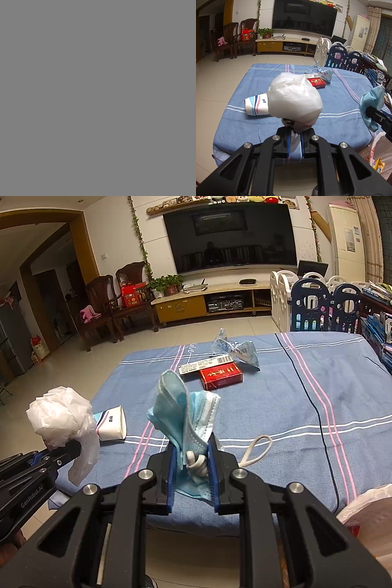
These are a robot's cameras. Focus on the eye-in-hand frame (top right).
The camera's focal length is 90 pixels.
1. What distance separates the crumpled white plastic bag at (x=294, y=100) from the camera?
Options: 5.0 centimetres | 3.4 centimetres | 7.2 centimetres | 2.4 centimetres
7.2 centimetres
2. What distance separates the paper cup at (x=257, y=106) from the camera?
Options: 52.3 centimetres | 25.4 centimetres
25.4 centimetres
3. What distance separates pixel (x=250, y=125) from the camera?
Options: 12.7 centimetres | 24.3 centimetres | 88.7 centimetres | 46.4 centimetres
24.3 centimetres
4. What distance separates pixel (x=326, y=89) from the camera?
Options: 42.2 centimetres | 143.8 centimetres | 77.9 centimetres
42.2 centimetres
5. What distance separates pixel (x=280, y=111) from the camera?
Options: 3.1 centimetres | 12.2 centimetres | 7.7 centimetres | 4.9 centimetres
7.7 centimetres
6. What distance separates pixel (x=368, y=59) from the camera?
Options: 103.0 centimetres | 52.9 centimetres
103.0 centimetres
